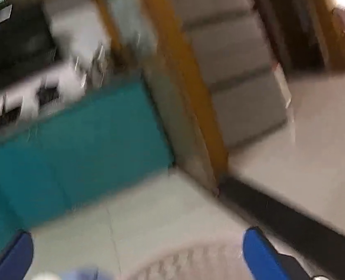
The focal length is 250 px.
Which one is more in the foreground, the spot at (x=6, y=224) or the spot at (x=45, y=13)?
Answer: The spot at (x=6, y=224), by the look of it.
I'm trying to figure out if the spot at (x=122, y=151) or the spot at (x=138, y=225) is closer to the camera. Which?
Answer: It's the spot at (x=138, y=225).
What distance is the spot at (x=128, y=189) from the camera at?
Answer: Somewhere near 1.84 meters.
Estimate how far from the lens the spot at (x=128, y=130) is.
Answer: Close to 1.78 meters.
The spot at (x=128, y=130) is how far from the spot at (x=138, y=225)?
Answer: It comes to 0.70 meters.
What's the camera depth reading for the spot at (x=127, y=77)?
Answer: It's 1.73 meters away.
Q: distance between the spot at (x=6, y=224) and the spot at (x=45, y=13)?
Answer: Just about 1.61 meters.
